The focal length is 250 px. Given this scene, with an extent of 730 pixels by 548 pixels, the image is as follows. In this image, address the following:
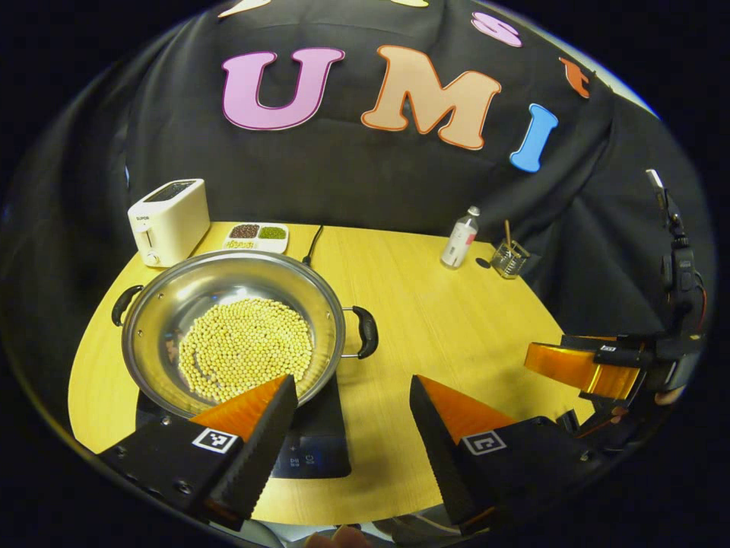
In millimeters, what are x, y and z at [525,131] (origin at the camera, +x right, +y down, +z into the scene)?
(488, -487, 487)

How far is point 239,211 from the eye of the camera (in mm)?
580

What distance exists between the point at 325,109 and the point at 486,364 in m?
0.685

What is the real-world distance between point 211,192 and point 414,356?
651 mm

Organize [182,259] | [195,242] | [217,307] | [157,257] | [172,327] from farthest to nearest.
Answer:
1. [195,242]
2. [182,259]
3. [157,257]
4. [217,307]
5. [172,327]

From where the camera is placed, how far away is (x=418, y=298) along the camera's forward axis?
1.634ft

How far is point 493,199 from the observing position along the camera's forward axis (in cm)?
67.3

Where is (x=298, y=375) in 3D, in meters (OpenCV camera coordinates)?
(-0.077, 0.135, 0.255)

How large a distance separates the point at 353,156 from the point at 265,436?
0.607 metres

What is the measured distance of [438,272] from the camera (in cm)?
59.3

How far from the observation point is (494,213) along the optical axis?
709mm

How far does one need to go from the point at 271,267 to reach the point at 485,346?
0.415 metres

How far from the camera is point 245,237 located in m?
0.531

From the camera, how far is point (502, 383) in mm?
345

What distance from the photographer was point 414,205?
0.659 m

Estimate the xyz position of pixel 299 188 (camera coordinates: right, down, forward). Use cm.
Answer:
(-16.5, -24.9, 57.0)

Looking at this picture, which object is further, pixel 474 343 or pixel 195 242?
pixel 195 242

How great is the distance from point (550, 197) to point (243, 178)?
3.327ft

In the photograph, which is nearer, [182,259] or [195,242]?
[182,259]

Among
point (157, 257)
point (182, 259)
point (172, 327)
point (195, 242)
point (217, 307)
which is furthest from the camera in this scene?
point (195, 242)

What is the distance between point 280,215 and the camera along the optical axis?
0.614m

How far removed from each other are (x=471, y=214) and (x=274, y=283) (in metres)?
0.463

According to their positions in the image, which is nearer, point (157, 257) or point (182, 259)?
point (157, 257)
